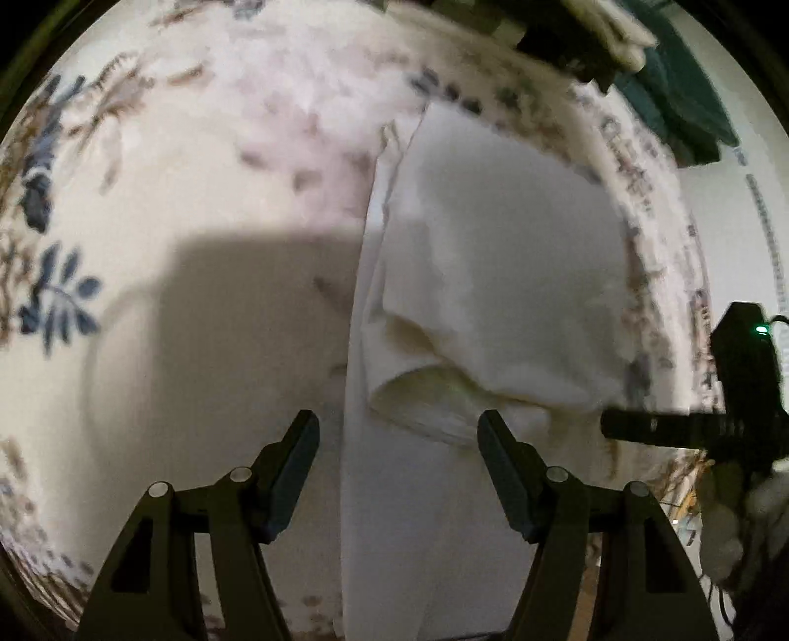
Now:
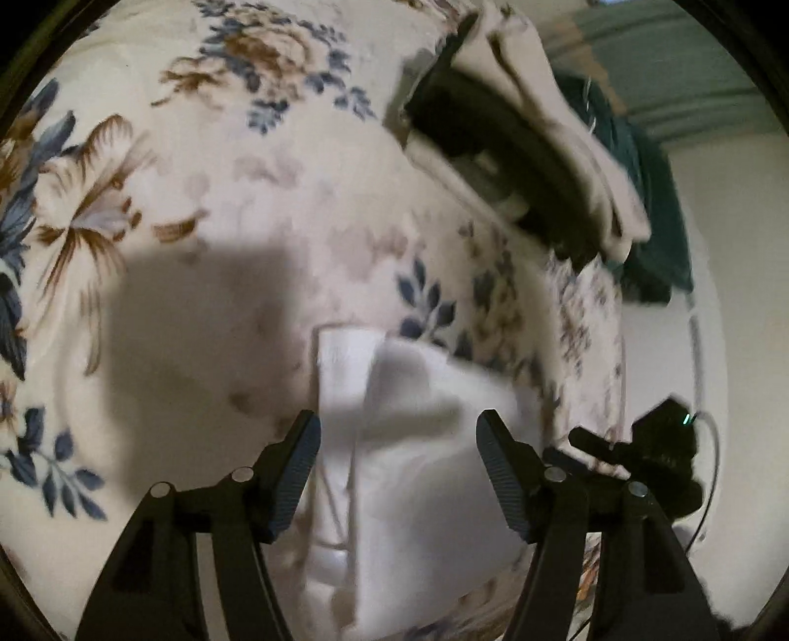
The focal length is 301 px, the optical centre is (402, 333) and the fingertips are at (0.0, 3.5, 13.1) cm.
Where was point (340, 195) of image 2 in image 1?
[331, 31]
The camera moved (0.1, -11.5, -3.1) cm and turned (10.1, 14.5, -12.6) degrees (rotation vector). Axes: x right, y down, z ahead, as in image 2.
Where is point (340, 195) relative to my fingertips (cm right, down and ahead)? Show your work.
In image 1: (331, 31)
Lens distortion: too large to triangulate
Depth by eye: about 19.4 cm
Right of the camera: about -4.4 cm
Down from the camera: about -9.7 cm
Offset = (right, down, depth) - fingertips = (-4.4, -9.7, 19.4) - (0.0, 3.5, 13.1) = (-4.4, -13.2, 6.3) cm
Between the fingers? no
